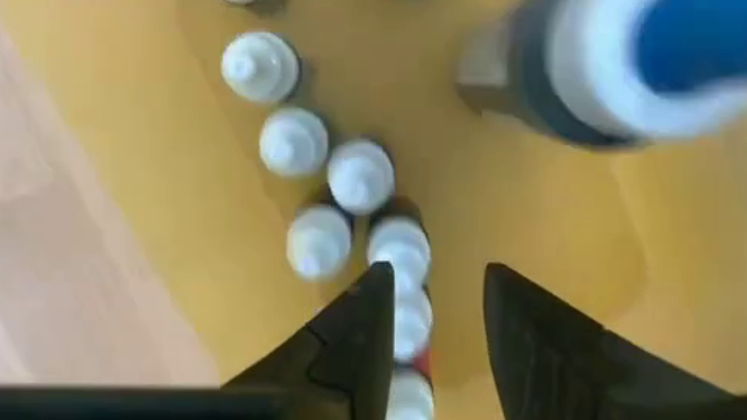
Query: If the camera fired its flash, would the food coloring bottles at (361,175) catch less of that light than the bigger blue-topped bottle at (676,35)?
Options: yes | no
Result: yes
Query: If the food coloring bottles at (361,175) stays put and the bigger blue-topped bottle at (676,35) is nudged so they separate, which way is the bigger blue-topped bottle at (676,35) nudged, right or left, as the camera sees it?
Options: left | right
Result: right
Query: If the photo were rotated 90 degrees clockwise, which would be further right: the bigger blue-topped bottle at (676,35) or the food coloring bottles at (361,175)?
Options: the bigger blue-topped bottle | the food coloring bottles
Result: the bigger blue-topped bottle
Query: If the picture were rotated 90 degrees clockwise, would the bigger blue-topped bottle at (676,35) appear below or above the food coloring bottles at (361,175)?
Options: below | above
Result: below
Query: Reading the picture as a north-up map, is the bigger blue-topped bottle at (676,35) further south than the food coloring bottles at (361,175)?
Options: yes | no
Result: no
Query: Which border of the frame, left or right, lies nearest the yellow tray at (629,245)?
Options: left | right
Result: right
